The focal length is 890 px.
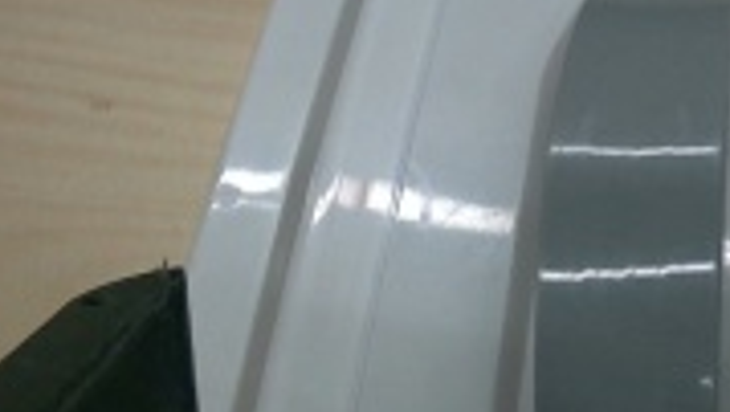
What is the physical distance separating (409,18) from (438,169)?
0.125 feet

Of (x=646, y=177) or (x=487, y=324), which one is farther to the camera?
(x=487, y=324)

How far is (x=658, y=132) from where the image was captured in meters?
0.119

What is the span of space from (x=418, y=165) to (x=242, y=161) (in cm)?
3.5

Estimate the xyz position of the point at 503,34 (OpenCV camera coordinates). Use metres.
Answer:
(0.030, -0.036, 0.189)

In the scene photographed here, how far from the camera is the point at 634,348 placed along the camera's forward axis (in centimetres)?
11.2

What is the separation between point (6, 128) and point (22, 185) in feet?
0.054

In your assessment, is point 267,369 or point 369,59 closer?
point 267,369

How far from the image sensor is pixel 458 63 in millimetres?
188

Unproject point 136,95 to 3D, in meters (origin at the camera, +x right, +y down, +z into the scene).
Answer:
(-0.050, -0.024, 0.204)

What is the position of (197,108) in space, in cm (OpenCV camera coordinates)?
(-3.6, -2.1, 19.9)

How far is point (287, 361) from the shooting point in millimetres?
167

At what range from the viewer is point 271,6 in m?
0.198

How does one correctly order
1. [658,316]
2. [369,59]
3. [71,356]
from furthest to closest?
[369,59] → [658,316] → [71,356]

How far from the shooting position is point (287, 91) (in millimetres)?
188

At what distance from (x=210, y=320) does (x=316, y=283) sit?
2.1 cm

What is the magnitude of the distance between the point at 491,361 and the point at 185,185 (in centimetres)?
7.5

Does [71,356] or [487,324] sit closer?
[71,356]

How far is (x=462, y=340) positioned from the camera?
0.527ft

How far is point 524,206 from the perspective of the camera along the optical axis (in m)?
0.166

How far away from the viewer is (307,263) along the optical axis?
0.575ft

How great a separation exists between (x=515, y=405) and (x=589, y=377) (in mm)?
38

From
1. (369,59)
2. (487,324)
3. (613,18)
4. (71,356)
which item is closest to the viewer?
(71,356)
